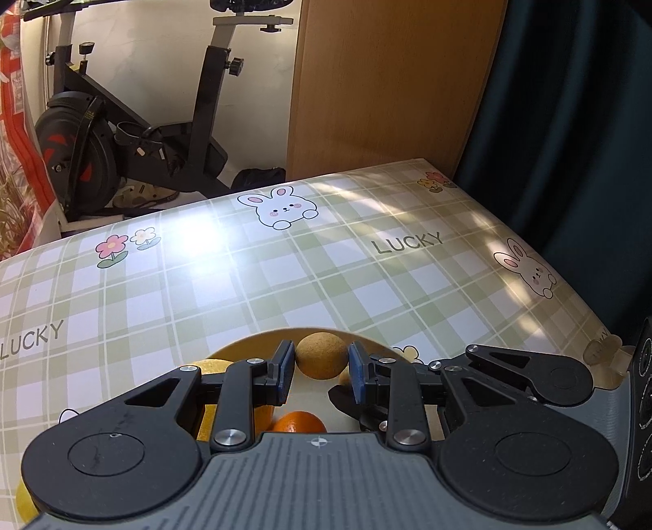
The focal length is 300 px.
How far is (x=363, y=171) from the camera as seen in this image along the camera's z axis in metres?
0.439

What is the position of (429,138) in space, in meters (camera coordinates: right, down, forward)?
(0.193, -0.239, 0.472)

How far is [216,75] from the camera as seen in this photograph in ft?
2.116

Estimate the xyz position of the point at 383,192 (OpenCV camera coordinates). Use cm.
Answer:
(8.5, -10.9, 38.9)

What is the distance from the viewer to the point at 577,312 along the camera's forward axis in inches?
10.94

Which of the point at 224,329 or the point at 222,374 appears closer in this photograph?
the point at 222,374

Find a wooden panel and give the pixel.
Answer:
(387, 81)

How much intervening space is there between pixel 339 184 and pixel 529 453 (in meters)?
0.384

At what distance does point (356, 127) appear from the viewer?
1.535 ft

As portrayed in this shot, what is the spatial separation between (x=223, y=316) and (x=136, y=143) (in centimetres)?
61.7

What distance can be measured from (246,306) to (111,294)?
0.133 metres

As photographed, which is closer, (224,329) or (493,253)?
(224,329)

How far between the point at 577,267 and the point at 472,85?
0.329 m

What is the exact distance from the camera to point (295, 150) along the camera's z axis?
19.89 inches

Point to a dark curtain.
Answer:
(570, 122)

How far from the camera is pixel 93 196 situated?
0.875 m

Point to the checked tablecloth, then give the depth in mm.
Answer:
(284, 276), 272 mm

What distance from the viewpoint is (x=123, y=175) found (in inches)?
34.95

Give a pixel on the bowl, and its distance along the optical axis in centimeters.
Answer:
(245,346), 19.4 centimeters

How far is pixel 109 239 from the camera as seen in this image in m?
0.283

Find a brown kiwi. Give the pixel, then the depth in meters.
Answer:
(319, 356), 0.137 meters
